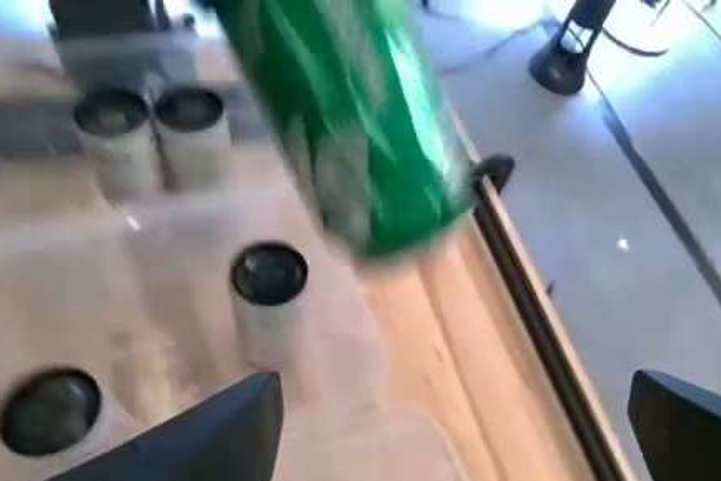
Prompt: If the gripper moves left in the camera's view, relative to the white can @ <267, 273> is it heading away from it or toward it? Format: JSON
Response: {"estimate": "toward it"}

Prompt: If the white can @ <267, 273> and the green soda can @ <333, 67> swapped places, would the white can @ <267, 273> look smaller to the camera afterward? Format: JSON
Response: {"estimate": "no"}

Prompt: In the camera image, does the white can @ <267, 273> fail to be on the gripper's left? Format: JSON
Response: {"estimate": "no"}

